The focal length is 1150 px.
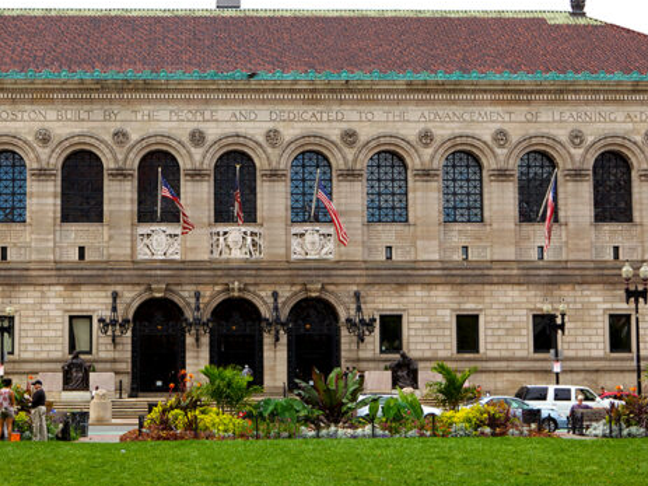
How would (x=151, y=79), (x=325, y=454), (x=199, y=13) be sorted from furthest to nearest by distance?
(x=199, y=13), (x=151, y=79), (x=325, y=454)

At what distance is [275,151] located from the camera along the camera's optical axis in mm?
49760

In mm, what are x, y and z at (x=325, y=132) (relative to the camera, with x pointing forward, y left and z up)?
(50076, -57, 4817)

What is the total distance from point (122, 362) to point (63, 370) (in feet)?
8.61

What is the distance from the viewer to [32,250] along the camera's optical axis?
4835 cm

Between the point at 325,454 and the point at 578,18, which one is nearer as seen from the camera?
the point at 325,454

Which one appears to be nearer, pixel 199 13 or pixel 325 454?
pixel 325 454

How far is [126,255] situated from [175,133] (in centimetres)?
570

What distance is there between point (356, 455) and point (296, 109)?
1112 inches

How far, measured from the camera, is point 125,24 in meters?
55.1

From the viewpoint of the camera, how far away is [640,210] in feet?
168

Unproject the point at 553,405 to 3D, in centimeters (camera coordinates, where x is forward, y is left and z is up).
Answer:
(3945, -767, -544)

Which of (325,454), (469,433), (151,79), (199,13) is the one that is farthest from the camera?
(199,13)

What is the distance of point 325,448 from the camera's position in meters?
25.0

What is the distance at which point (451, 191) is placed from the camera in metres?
51.0

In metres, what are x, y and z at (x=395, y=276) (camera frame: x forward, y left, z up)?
(50.06, -3.06, -1.45)

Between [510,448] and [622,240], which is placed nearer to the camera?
[510,448]

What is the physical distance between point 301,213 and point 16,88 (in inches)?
529

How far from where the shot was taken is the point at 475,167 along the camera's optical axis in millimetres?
51307

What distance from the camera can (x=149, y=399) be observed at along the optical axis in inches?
1845

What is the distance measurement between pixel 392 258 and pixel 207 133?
31.8 feet

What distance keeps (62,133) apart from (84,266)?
5.84 m

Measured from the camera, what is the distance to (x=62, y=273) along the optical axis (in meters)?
48.5
